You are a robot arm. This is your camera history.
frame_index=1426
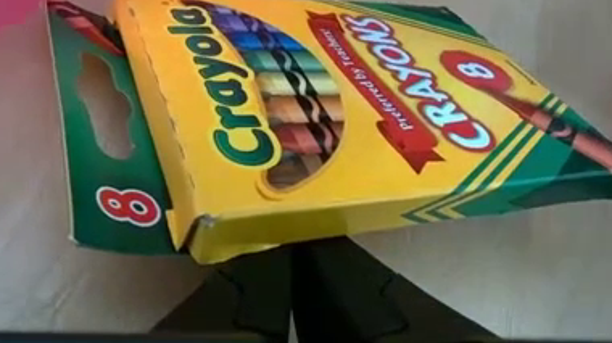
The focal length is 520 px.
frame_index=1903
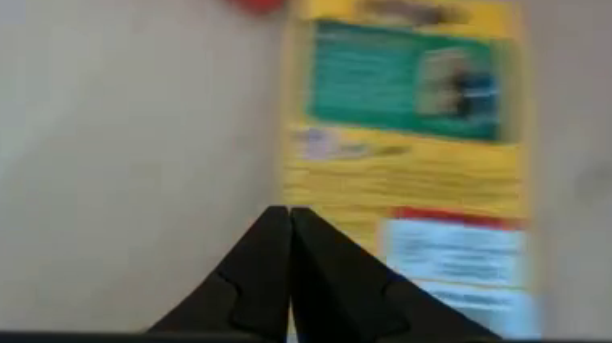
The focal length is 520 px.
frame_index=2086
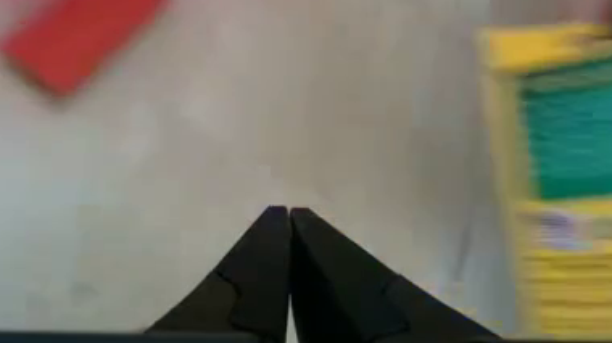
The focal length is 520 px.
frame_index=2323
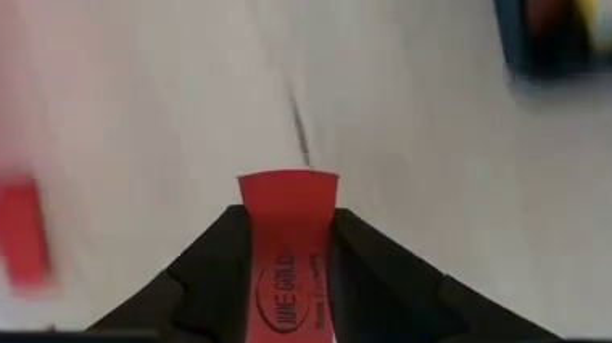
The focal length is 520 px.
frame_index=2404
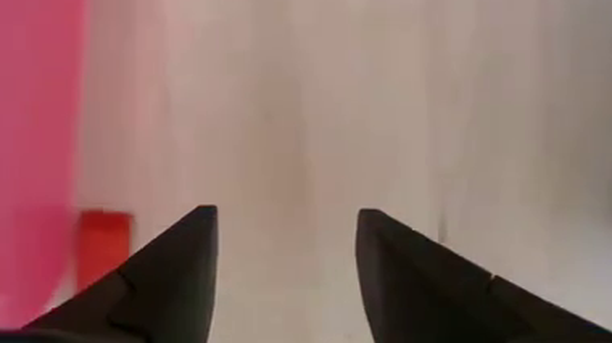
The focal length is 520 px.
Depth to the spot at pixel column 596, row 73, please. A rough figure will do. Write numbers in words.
twenty-two centimetres
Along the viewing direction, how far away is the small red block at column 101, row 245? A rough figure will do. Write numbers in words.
twenty centimetres
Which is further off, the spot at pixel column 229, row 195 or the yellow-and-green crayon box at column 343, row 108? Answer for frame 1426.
the yellow-and-green crayon box at column 343, row 108
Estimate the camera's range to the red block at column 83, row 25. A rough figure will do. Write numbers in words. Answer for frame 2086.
fourteen centimetres
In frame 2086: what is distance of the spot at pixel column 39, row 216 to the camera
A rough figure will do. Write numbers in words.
twelve centimetres
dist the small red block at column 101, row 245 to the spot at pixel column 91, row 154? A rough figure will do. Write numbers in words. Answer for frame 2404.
four centimetres
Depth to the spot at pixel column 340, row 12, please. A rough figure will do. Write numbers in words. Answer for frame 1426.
twelve centimetres
